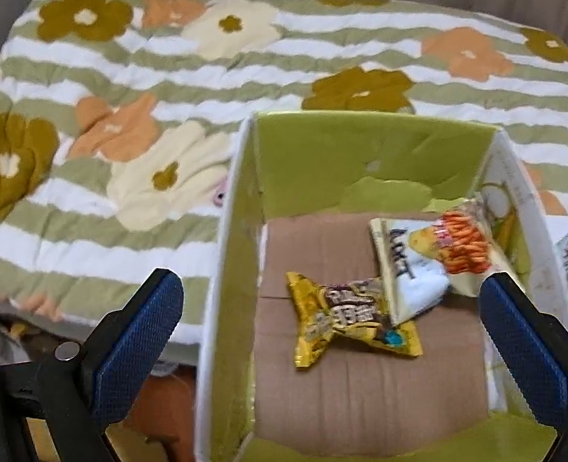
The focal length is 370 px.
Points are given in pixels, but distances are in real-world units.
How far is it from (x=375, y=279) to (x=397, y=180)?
0.368 ft

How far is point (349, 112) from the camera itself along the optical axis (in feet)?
1.04

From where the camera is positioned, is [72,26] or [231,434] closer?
[231,434]

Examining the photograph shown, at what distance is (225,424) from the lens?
22.4 cm

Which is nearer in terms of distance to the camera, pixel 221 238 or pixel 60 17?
pixel 221 238

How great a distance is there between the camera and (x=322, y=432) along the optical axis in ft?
0.94

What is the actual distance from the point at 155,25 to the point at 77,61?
284mm

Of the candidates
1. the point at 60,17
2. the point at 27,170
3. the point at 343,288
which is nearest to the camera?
the point at 343,288

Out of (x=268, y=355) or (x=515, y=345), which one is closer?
(x=515, y=345)

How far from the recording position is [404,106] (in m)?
0.76

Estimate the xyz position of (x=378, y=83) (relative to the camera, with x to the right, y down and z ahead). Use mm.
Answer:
(216, -341, 792)

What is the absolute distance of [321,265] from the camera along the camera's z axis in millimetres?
371

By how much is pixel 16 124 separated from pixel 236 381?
0.76 m

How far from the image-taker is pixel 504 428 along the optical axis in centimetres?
24.5

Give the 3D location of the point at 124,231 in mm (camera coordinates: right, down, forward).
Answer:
(-277, 9, 605)

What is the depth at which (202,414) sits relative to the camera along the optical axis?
7.61 inches

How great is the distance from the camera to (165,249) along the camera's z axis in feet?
1.93

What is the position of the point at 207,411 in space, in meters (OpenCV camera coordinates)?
(-0.047, 0.106, 0.197)

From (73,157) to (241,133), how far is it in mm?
549

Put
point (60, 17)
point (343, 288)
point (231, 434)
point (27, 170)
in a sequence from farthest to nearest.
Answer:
1. point (60, 17)
2. point (27, 170)
3. point (343, 288)
4. point (231, 434)

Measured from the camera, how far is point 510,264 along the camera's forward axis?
286 mm

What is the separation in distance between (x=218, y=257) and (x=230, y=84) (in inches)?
26.44

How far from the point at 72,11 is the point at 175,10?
333 millimetres
